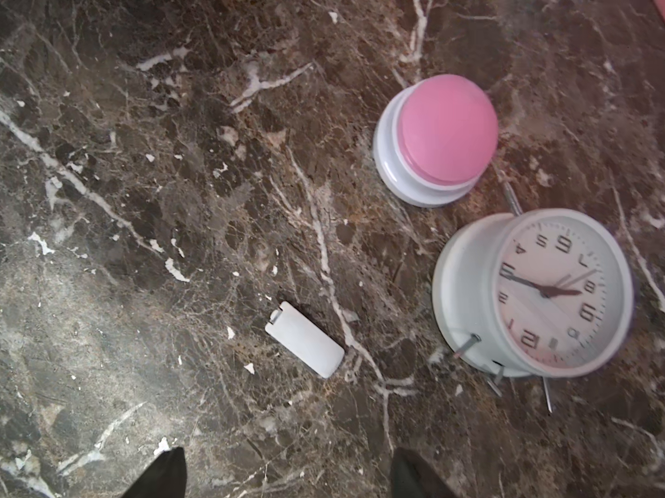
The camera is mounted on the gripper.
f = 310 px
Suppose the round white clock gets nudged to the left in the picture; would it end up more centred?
yes
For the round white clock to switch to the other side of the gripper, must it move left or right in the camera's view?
left
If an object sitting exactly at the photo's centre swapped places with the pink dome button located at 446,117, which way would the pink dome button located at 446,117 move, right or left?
left
